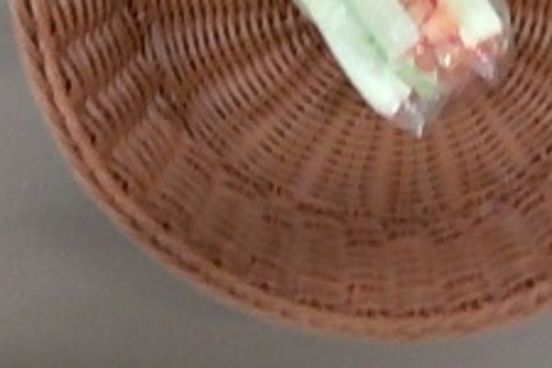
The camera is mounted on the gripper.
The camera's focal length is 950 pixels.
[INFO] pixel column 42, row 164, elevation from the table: 0 mm
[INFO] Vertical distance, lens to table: 414 mm
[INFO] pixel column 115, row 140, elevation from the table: 41 mm
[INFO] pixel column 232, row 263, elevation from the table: 47 mm
